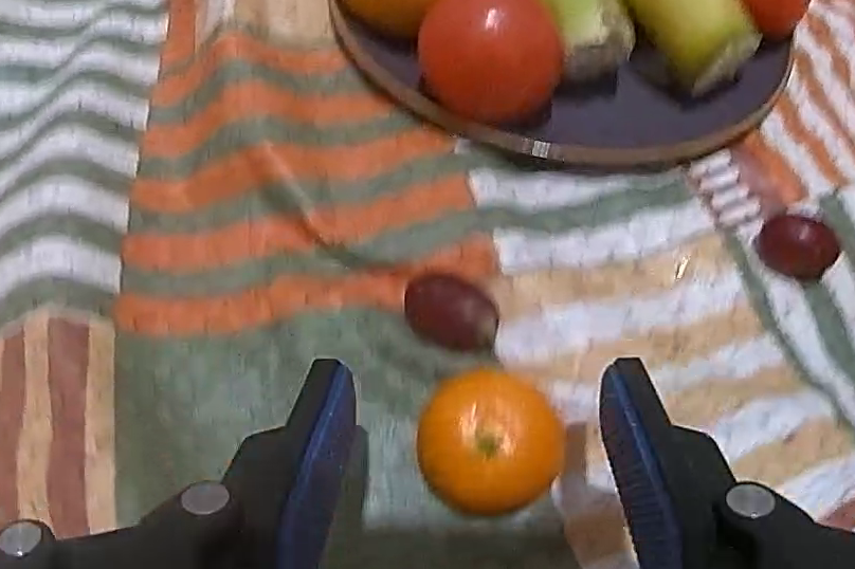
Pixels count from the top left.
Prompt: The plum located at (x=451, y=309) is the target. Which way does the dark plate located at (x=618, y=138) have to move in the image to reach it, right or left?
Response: left

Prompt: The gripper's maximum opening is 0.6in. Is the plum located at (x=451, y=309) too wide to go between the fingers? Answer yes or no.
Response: Yes

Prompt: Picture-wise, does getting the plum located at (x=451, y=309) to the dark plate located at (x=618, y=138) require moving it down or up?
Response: up

